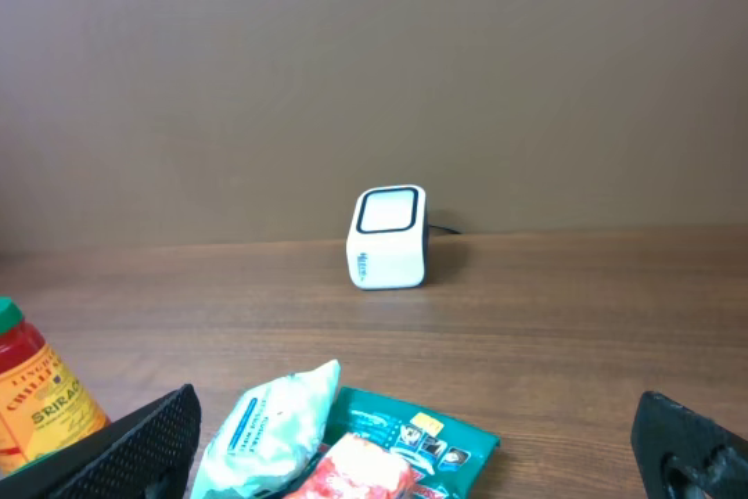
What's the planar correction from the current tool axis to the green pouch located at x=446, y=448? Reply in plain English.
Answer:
In gripper coordinates, pointing the fingers straight at the green pouch located at x=446, y=448 calls for a shift of 18 mm to the right and 167 mm down.
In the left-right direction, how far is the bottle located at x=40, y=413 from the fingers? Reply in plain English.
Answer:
Roughly 228 mm to the left for the bottle located at x=40, y=413.
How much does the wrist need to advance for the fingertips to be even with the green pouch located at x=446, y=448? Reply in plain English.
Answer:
Roughly 138 mm.
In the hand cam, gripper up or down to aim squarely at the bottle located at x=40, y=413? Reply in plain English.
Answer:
Needs to go down.
